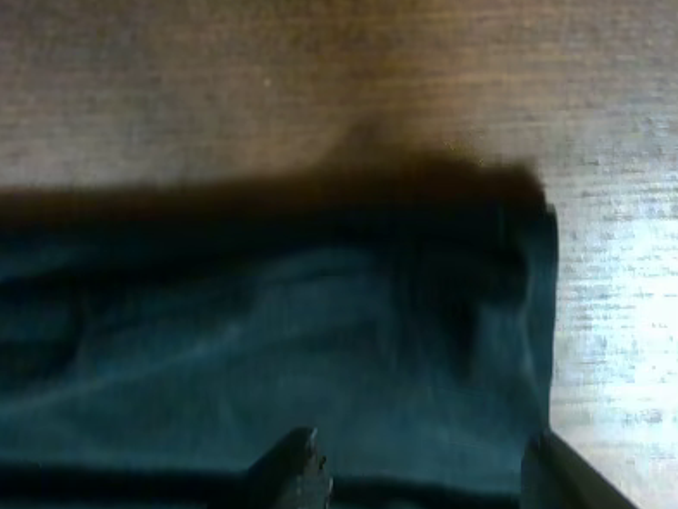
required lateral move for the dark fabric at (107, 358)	left
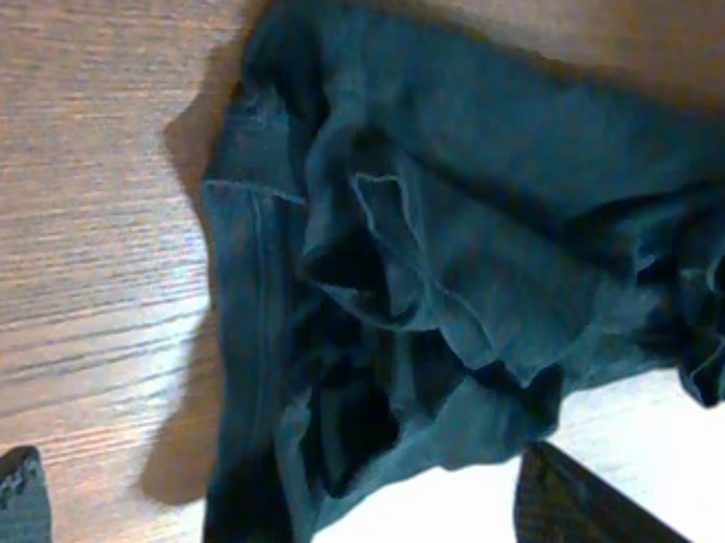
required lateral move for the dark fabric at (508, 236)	right
